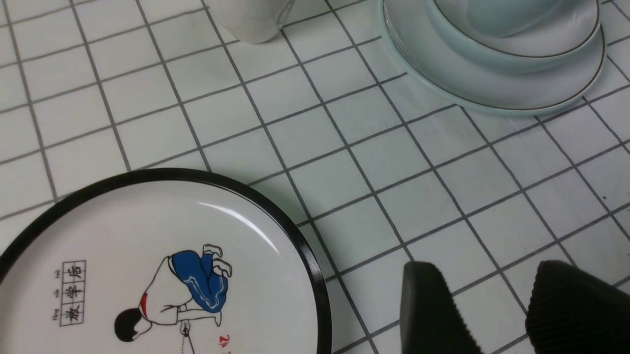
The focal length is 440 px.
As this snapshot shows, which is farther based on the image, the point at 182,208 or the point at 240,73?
the point at 240,73

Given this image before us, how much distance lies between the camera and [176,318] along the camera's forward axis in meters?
0.26

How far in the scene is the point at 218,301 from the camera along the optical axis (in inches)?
10.35

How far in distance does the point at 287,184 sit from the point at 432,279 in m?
0.21

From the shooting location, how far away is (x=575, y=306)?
9.5 cm

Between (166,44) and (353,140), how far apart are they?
0.547 ft

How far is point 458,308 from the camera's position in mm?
90

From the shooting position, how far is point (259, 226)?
0.28m

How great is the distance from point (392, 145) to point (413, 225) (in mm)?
62

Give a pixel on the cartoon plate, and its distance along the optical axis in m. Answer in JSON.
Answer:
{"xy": [148, 275], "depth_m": 0.266}

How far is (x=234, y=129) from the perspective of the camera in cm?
32.2

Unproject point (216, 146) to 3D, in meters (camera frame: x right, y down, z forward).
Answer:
(-0.071, -0.025, 0.315)

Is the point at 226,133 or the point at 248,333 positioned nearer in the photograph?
the point at 248,333

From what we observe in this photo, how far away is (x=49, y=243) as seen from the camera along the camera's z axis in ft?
0.86

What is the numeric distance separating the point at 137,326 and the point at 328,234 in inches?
4.95

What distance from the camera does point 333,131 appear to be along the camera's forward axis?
0.33 metres

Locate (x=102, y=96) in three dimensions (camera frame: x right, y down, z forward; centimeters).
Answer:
(-15.6, -6.3, 32.6)

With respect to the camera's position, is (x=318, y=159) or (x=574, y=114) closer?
(x=318, y=159)
